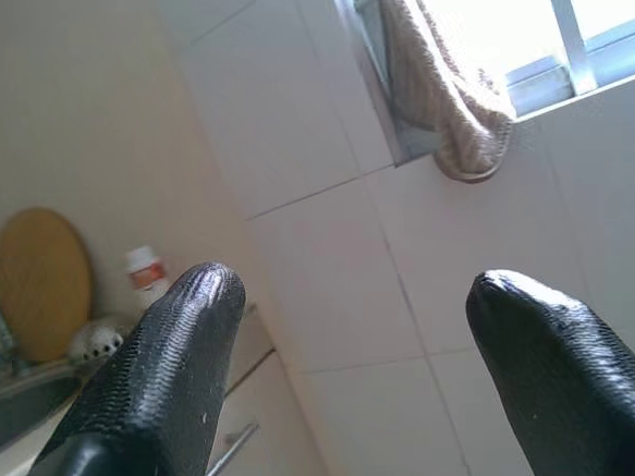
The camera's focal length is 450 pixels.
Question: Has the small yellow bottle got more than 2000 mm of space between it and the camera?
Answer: I can't find the small yellow bottle in this picture.

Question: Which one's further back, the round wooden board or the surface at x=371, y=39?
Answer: The round wooden board

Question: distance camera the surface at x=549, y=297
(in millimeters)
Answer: 77 mm

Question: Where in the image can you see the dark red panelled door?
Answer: There isn't a dark red panelled door in this view.

